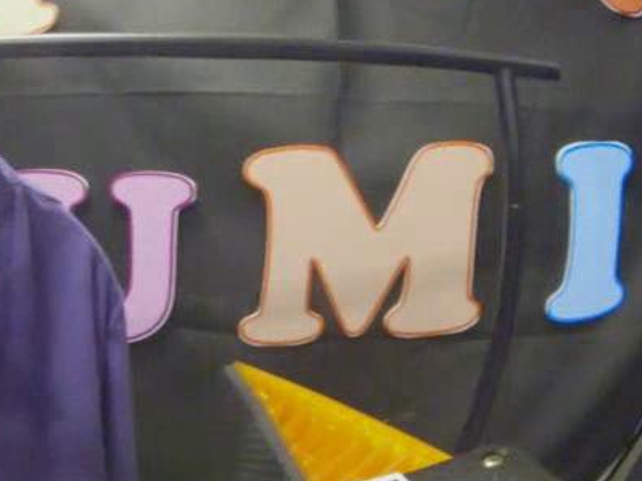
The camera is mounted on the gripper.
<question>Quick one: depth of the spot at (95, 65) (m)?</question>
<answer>The camera is 0.673 m from the spot at (95, 65).</answer>
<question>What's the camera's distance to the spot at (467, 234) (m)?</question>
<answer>About 0.693 m.</answer>
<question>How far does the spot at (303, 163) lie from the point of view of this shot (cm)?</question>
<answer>That's 66.7 cm.</answer>
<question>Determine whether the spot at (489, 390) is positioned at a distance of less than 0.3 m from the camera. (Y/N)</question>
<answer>N</answer>
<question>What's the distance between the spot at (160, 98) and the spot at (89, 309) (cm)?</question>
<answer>~44.7 cm</answer>
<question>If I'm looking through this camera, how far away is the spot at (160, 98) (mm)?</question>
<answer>The depth is 674 mm.</answer>
